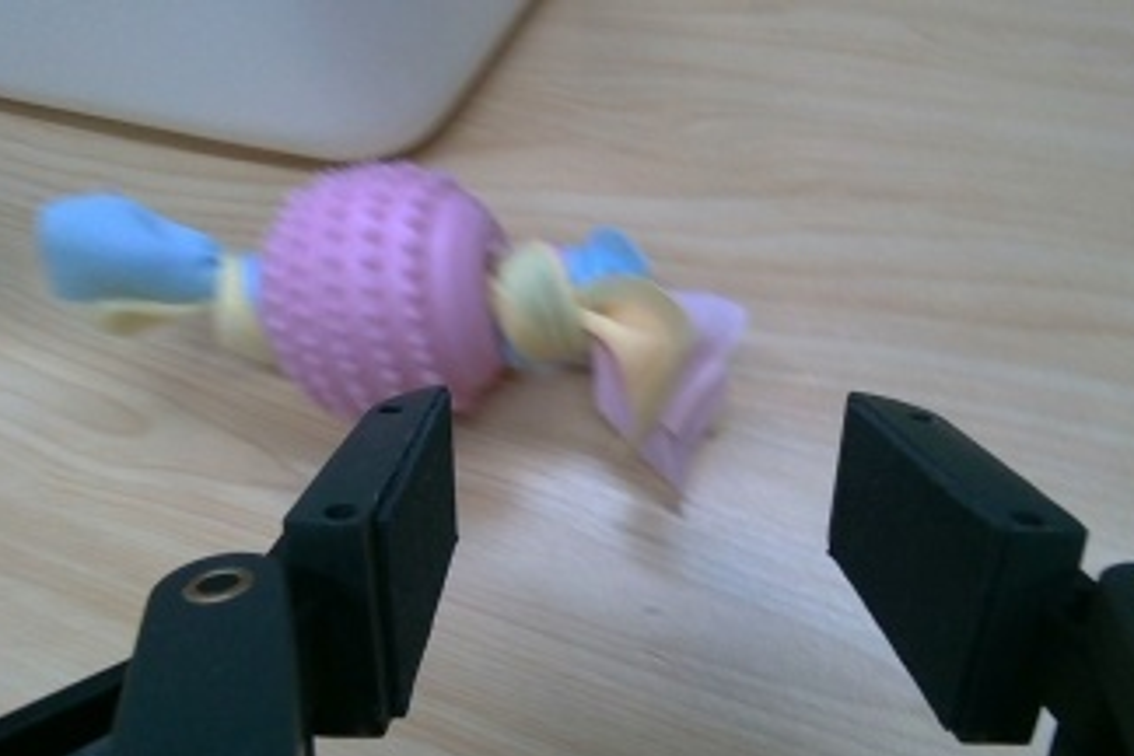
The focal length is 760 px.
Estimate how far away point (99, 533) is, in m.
0.174
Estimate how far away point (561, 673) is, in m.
0.152
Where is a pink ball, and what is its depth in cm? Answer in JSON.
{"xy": [386, 239], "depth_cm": 15.0}
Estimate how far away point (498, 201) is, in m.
0.229
